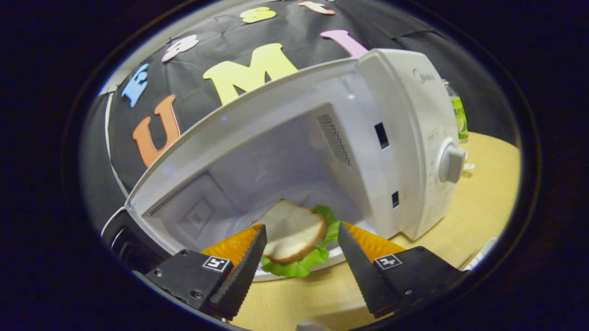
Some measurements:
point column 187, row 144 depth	8.4 cm
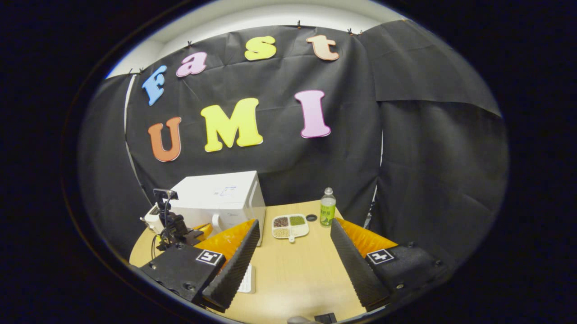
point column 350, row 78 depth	66.2 cm
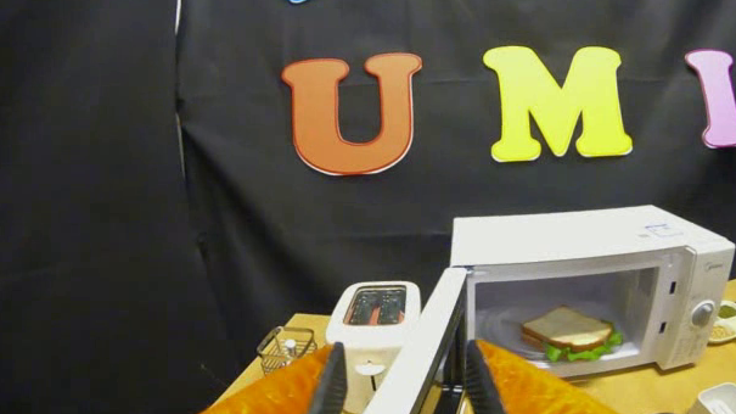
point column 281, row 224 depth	84.5 cm
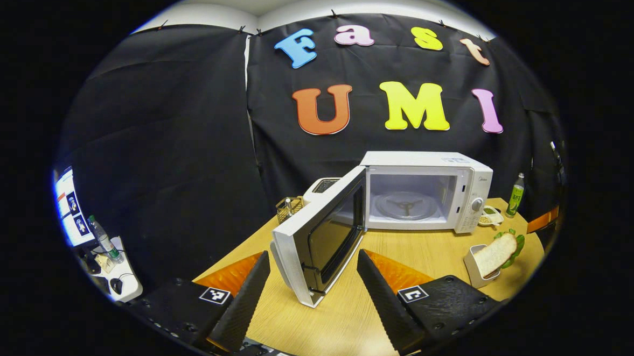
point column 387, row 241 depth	44.7 cm
